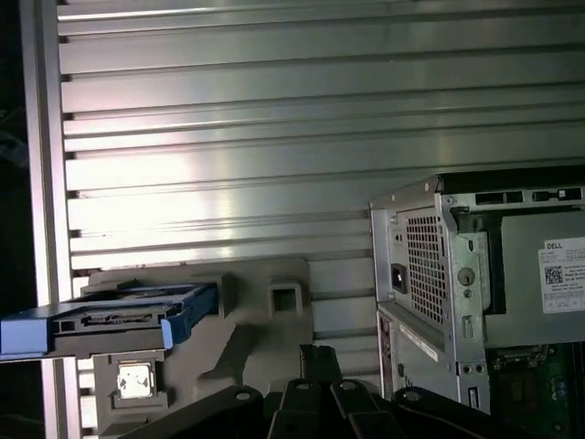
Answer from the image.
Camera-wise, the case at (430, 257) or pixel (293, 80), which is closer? the case at (430, 257)
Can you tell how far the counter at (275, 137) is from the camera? about 0.366 m
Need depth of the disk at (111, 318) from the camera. about 0.210 m
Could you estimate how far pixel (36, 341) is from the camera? about 0.202 m
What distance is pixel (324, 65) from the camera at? about 0.367 m
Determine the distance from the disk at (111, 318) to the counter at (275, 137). about 0.229 m
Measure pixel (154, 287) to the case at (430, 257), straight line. about 0.243 m
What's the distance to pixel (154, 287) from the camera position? about 0.337 m
